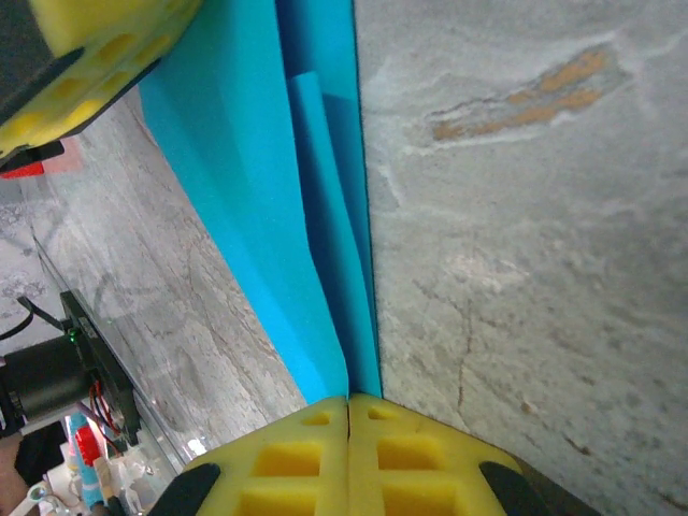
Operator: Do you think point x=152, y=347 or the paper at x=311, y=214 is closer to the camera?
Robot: the paper at x=311, y=214
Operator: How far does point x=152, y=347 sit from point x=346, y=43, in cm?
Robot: ~21.4 centimeters
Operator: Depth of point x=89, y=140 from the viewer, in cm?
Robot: ~21.1 centimeters
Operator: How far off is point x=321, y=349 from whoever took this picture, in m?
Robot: ~0.092 meters
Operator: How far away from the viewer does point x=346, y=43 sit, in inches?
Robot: ~2.6 inches
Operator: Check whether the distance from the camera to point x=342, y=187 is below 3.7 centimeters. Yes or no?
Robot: no
